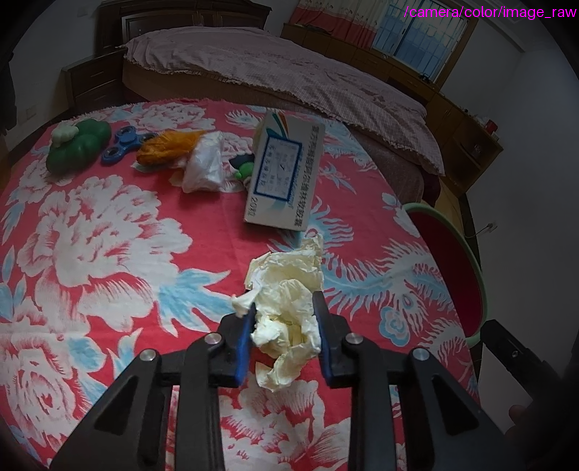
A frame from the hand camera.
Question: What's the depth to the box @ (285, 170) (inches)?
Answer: 6.3

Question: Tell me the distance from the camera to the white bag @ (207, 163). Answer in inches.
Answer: 6.6

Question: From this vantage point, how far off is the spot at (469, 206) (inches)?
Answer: 62.7

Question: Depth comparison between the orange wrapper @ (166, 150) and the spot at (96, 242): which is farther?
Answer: orange wrapper @ (166, 150)

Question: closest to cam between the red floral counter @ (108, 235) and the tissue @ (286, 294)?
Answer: tissue

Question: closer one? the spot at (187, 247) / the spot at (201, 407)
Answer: spot at (201, 407)

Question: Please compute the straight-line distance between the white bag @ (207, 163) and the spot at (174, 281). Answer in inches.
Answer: 3.8

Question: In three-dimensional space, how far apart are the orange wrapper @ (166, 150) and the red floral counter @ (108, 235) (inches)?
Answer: 3.6

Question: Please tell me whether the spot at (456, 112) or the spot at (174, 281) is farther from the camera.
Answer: spot at (456, 112)

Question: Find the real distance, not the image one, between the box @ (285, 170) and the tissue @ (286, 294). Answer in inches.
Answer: 3.8

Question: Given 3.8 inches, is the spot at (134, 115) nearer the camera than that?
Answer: no

